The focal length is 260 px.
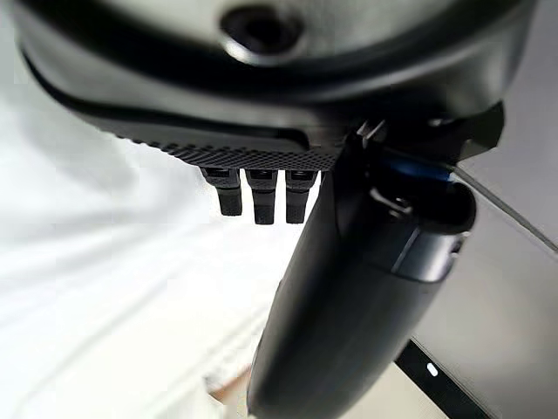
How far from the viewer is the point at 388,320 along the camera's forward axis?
0.061 metres

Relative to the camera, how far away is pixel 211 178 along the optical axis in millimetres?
139

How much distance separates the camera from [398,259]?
0.056 meters

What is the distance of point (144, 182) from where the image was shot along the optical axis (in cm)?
17.4

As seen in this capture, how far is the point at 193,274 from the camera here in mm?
329

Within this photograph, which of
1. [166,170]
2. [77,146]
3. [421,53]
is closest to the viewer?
[421,53]

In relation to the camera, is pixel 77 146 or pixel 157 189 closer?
pixel 77 146

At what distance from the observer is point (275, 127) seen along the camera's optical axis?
64 millimetres

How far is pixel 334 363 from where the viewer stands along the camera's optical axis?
0.068m

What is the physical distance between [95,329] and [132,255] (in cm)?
10.3

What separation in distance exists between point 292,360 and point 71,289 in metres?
0.196

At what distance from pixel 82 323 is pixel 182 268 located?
0.314ft

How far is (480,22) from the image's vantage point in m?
0.045

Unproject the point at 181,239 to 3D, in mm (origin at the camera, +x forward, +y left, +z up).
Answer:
(250, 104, -19)

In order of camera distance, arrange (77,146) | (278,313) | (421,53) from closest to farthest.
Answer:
(421,53), (278,313), (77,146)

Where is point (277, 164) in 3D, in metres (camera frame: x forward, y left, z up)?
(0.099, 0.005, 0.021)

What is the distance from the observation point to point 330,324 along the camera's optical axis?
6.4cm

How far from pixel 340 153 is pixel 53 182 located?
0.148 meters

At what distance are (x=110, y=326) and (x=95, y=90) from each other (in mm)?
290

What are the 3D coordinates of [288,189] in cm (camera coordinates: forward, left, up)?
(15.7, 0.2, 1.8)

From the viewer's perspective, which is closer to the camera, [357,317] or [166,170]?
[357,317]

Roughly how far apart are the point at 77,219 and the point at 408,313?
18.0 cm

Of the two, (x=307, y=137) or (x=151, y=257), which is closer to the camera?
(x=307, y=137)
